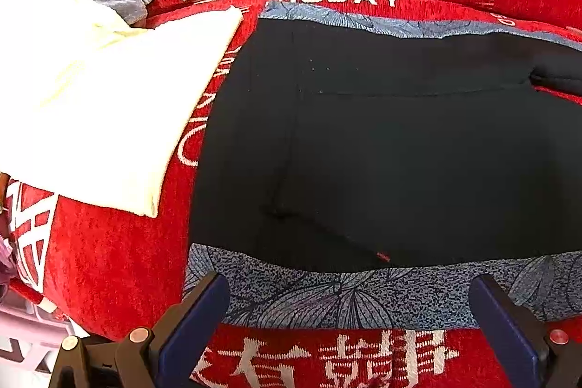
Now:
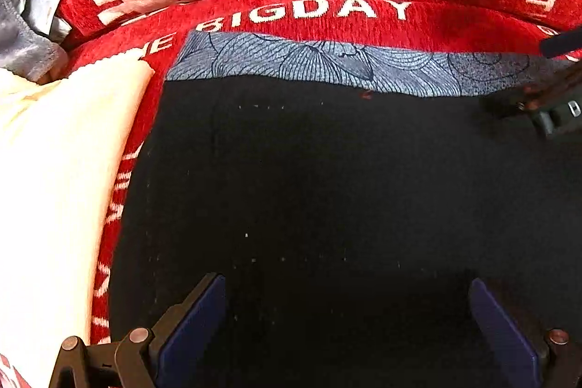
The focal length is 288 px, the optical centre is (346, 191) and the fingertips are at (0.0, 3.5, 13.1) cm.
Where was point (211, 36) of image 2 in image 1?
[282, 3]
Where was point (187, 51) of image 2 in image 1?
[269, 7]
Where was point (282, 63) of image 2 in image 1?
[324, 17]
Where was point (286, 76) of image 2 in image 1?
[326, 23]
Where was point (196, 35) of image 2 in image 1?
[273, 1]
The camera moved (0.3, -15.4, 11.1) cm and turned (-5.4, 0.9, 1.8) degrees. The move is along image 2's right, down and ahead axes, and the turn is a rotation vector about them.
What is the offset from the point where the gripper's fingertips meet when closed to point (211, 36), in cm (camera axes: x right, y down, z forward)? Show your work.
In image 1: (282, 3)
Lens distortion: too large to triangulate
Estimated depth ≈ 16.9 cm
Right of the camera ≈ -9.8 cm
Down from the camera ≈ -11.2 cm
From the fingertips = (right, down, depth) - fingertips = (-9.8, -11.2, 16.9) - (0.0, 3.5, 13.1) = (-9.8, -14.7, 3.8) cm
Would the fingertips close on that exact spot? no
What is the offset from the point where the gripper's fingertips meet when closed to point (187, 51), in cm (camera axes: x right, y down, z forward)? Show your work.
In image 1: (269, 7)
Lens distortion: too large to triangulate
Estimated depth ≈ 16.0 cm
Right of the camera ≈ -11.1 cm
Down from the camera ≈ -9.7 cm
From the fingertips = (right, down, depth) - fingertips = (-11.1, -9.7, 16.0) - (0.0, 3.5, 13.1) = (-11.1, -13.2, 2.9) cm
Would the fingertips close on that exact spot? no
